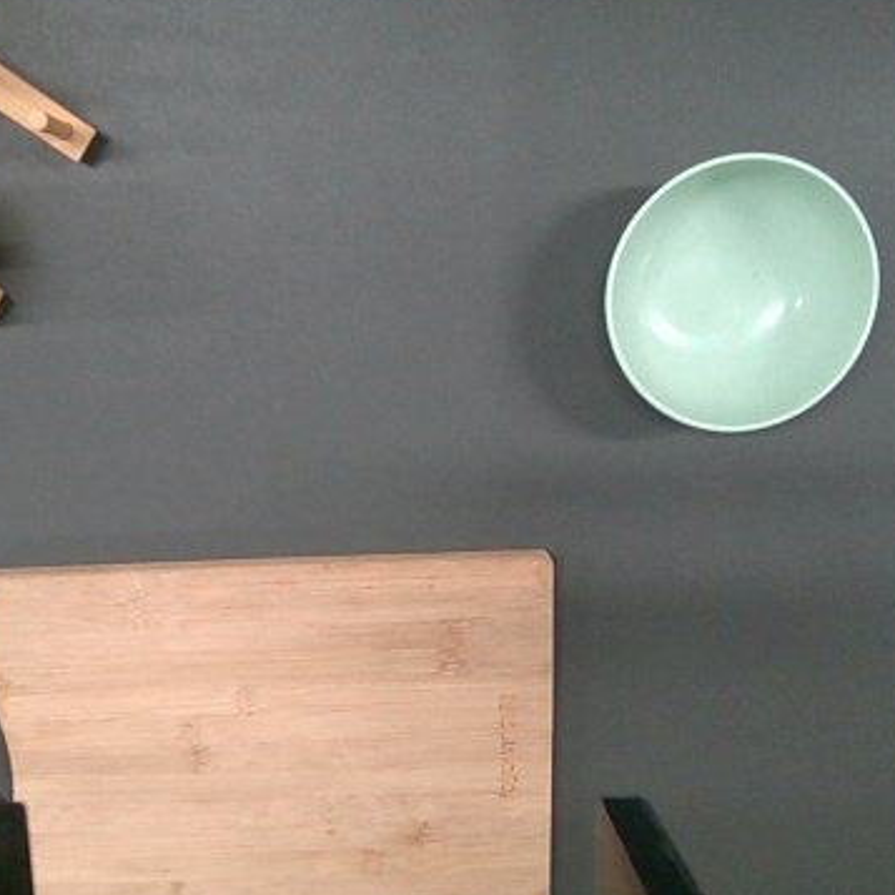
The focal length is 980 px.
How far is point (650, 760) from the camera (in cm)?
59.9
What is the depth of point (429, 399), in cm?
54.2
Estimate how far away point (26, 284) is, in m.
0.53
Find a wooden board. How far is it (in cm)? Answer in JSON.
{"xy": [266, 740], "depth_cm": 58.1}
